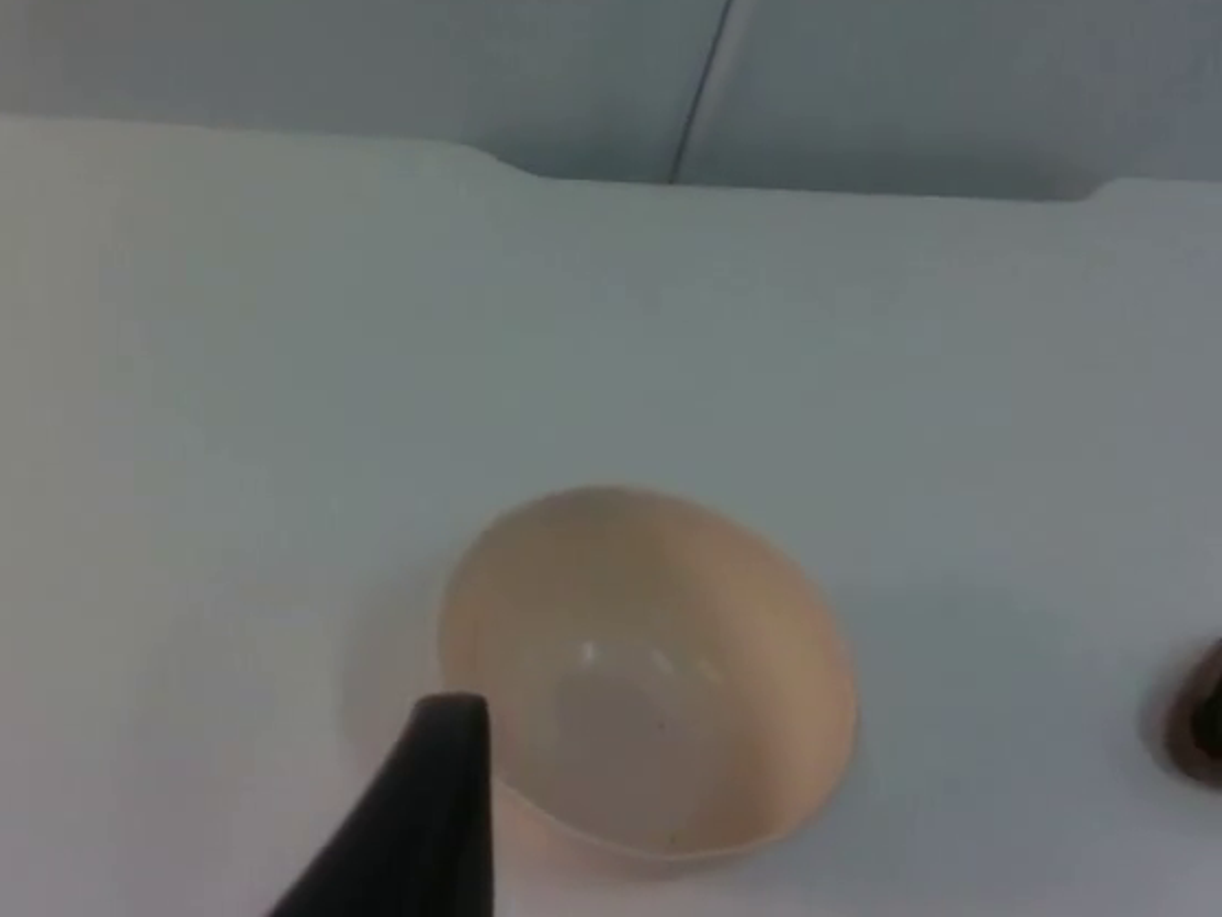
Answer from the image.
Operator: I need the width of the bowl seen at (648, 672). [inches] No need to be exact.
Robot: Roughly 6 in.
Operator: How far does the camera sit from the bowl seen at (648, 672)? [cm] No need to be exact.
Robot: I'd say 52 cm.
